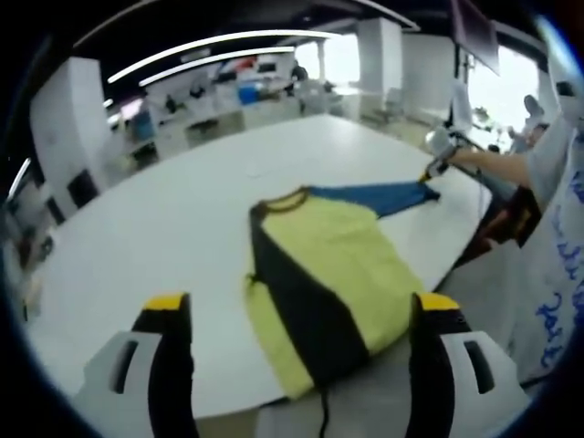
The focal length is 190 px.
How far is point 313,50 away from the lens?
14.650 ft

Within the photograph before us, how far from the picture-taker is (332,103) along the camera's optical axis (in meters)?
2.264

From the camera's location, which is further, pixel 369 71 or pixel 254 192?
pixel 369 71

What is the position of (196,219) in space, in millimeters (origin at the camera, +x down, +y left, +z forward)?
(16, 283, 483)

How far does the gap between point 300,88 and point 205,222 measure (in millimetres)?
2569

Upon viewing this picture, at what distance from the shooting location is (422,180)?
1.663ft

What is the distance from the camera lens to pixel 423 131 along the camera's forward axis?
10.638 feet

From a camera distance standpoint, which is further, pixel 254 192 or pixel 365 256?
pixel 254 192

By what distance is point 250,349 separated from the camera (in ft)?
0.775

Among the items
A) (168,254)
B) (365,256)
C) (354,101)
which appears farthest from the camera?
(354,101)

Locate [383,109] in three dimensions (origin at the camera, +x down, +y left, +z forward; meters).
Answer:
(-2.160, -1.756, 3.358)

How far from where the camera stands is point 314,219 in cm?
44.5

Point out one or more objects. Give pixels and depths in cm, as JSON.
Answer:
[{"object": "white table", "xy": [156, 227], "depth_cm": 46.9}, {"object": "blue sleeve", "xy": [376, 195], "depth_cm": 49.9}, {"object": "yellow garment", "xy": [351, 259], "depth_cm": 35.0}]

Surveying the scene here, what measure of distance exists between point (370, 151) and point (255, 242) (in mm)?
592

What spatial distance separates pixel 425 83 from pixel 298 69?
3.050 m

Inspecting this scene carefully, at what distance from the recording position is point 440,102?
9.804 ft

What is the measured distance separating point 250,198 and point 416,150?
0.750 m

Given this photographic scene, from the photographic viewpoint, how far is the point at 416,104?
3557 mm
